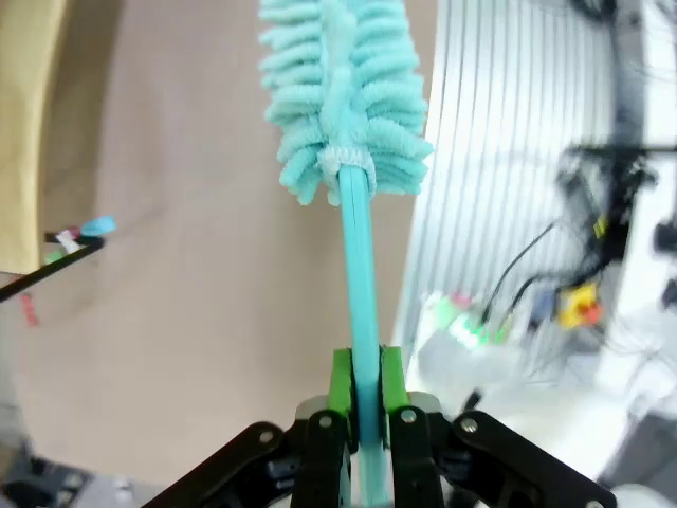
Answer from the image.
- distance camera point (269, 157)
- ~43.5 centimeters
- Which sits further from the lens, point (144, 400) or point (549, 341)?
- point (549, 341)
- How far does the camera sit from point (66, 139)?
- ~37.7 centimeters
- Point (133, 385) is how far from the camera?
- ~47.1 centimeters
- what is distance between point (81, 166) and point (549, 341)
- ~89.5 centimeters
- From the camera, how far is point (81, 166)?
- ~39.1 centimeters
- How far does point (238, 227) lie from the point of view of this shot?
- ~44.9 centimeters
